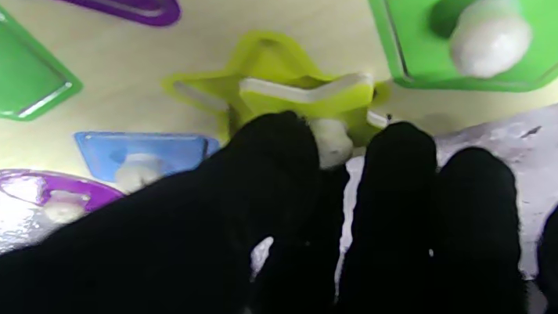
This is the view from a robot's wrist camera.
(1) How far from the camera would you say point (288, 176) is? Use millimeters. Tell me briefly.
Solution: Point (288, 176) has a depth from the camera of 84mm.
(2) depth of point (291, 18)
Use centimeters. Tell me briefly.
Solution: The distance between the lens and point (291, 18) is 8.4cm.
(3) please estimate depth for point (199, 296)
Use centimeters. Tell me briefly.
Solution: In this image, the depth of point (199, 296) is roughly 6.4cm.
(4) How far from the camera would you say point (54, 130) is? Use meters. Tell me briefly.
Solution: In camera coordinates, point (54, 130) has a depth of 0.132m.
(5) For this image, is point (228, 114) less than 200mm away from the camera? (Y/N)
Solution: Y
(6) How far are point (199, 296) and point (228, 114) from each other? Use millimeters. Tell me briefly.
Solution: From point (199, 296) to point (228, 114) it is 62mm.
